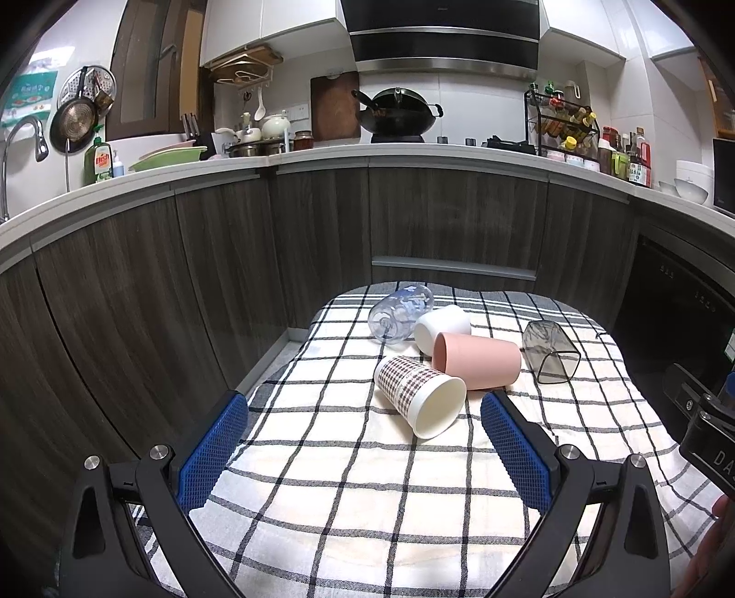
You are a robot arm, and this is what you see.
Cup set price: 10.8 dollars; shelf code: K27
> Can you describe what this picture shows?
Several cups lie on their sides on a black and white checked cloth in a kitchen with dark wood cabinets, seen between the two blue-padded jaws of a gripper.
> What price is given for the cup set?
10.8 dollars
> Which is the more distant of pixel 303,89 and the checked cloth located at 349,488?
pixel 303,89
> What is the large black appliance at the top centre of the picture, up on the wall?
It is a range hood.
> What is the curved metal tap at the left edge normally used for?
It is used to run water into a sink for washing and rinsing.
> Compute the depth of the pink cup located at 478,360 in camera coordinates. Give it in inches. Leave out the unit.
11.7
